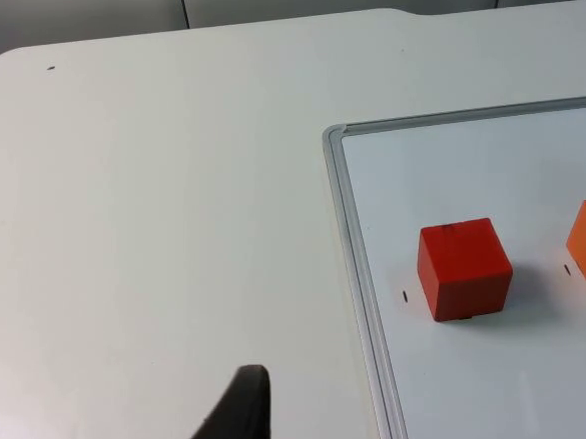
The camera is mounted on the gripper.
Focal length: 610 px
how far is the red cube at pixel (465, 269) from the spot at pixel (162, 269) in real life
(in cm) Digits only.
23.8

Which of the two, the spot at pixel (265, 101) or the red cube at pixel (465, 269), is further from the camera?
spot at pixel (265, 101)

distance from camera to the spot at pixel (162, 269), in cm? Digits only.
49.9

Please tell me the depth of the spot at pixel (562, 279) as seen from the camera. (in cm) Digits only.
46.3

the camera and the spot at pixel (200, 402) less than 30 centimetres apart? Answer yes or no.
No.

